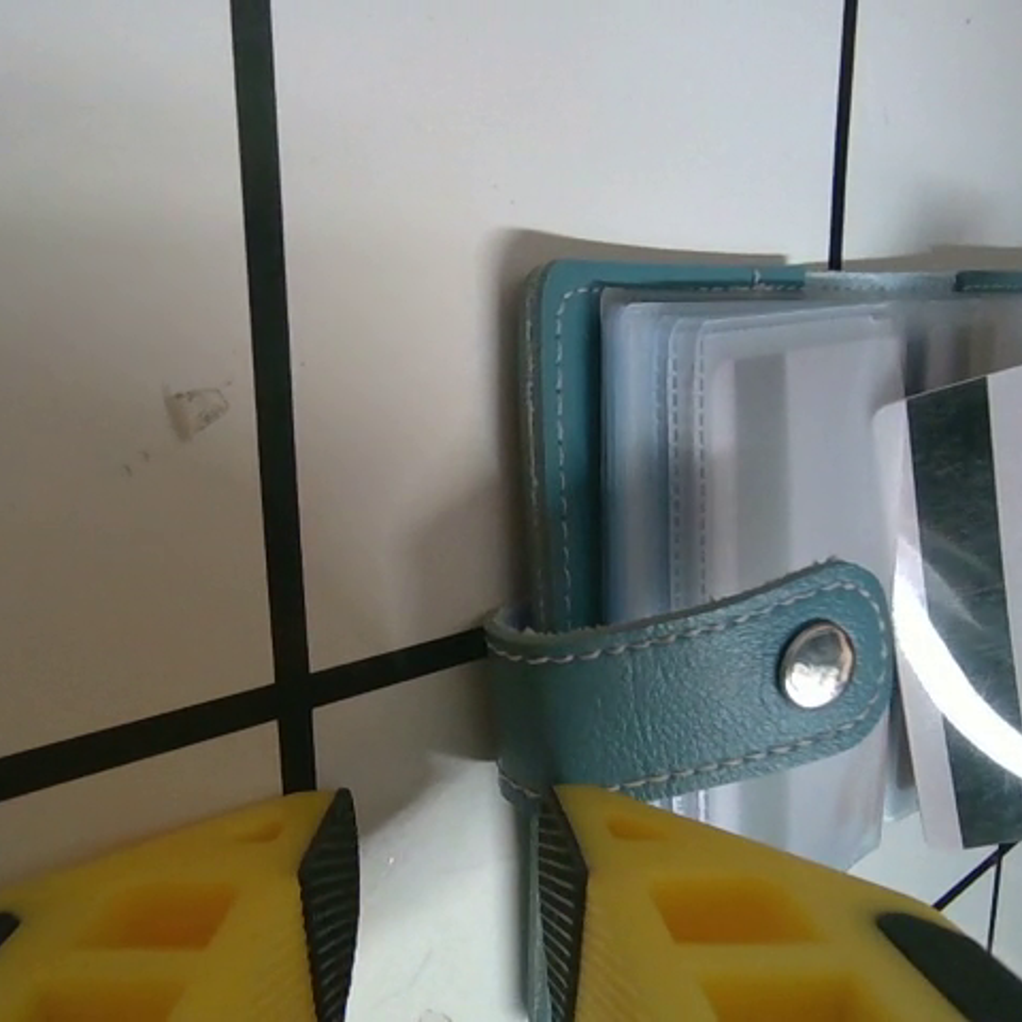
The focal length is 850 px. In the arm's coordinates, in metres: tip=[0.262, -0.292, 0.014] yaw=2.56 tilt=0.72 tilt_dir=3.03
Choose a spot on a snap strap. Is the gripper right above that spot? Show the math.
Snap strap: pixel (695, 680)
Where the gripper would land: (410, 800)
Error right in the image: about 0.021 m
Error up in the image: about 0.016 m
Image right, in the arm's axes = (cos(yaw), sin(yaw)) = (cos(2.56), sin(2.56)) = (-0.836, 0.549)
Image up, in the arm's axes = (-sin(yaw), cos(yaw)) = (-0.549, -0.836)
Move = error right * image right + error up * image up = 0.021 * (-0.836, 0.549) + 0.016 * (-0.549, -0.836) = (-0.026, -0.002) m
Target = tip + move = (0.262, -0.292) + (-0.026, -0.002) = (0.236, -0.294) m
Length of the move = sqrt((-0.026)^2 + (-0.002)^2) = 0.026 m
Lined up (within 0.02 m)? 0.026 >= 0.02, so no
